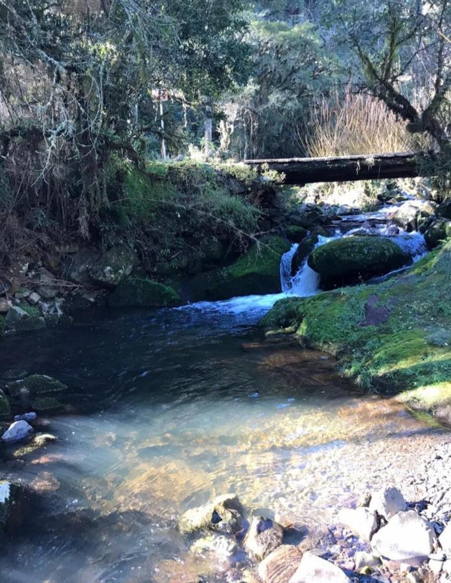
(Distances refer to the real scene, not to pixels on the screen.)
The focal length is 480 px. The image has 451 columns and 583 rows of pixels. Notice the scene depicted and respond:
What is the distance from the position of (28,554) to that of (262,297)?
7.47 metres

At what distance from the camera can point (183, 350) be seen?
7.21 metres

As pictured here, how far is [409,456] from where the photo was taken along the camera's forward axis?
13.2ft

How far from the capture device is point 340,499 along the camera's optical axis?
3561 mm

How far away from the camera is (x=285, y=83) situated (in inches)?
770

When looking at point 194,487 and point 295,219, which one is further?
point 295,219

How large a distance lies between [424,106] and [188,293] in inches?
317

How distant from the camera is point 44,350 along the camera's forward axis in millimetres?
7555

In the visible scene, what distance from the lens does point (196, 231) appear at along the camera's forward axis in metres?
11.4

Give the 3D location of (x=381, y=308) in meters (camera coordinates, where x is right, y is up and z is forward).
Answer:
(2.25, -0.24, 6.95)

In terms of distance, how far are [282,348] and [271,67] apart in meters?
15.8

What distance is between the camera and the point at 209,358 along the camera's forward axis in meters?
6.81

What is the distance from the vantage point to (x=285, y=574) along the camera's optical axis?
2881 mm

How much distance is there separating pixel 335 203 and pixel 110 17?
424 inches

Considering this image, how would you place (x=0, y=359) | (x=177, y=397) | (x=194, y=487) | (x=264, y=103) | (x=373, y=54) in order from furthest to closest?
(x=264, y=103)
(x=373, y=54)
(x=0, y=359)
(x=177, y=397)
(x=194, y=487)

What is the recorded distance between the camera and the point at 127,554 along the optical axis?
10.5 feet

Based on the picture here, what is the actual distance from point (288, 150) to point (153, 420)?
16464mm

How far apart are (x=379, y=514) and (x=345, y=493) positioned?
43 centimetres

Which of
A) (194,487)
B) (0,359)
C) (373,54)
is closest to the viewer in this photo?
(194,487)

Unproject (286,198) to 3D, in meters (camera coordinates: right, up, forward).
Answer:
(1.68, 2.57, 13.34)

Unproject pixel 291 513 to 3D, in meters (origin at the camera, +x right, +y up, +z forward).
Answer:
(0.48, -1.60, 3.48)

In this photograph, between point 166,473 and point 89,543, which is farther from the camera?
point 166,473
